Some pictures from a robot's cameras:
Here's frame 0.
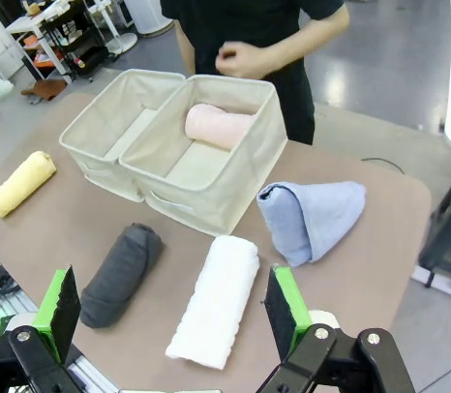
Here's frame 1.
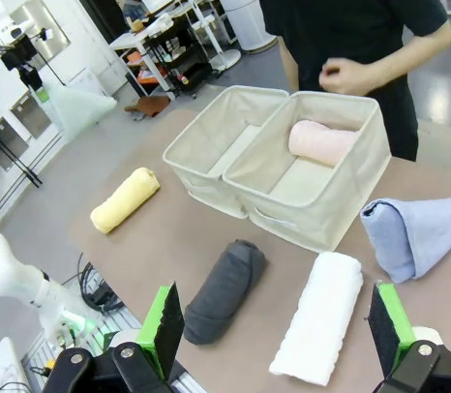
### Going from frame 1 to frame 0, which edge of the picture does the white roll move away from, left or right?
Right.

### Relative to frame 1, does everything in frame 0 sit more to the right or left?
Left.

